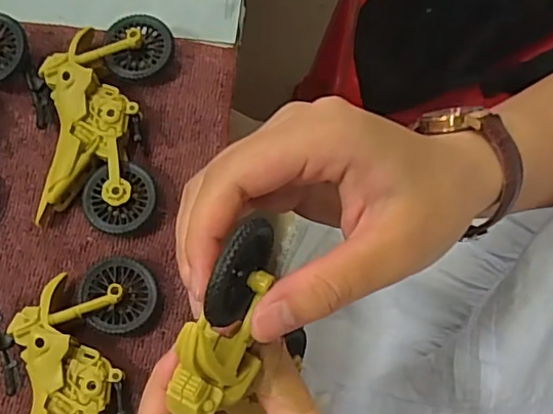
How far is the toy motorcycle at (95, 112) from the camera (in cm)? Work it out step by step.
Endpoints: (135, 14), (110, 234)
Actual span ≈ 11.3 cm
Apparent span = √((135 − 110)² + (234 − 14)²) = 221 px
Focal length ≈ 570 px
Depth = focal length × actual span / apparent span = 570 × 11.3 / 221 = 29.1 cm
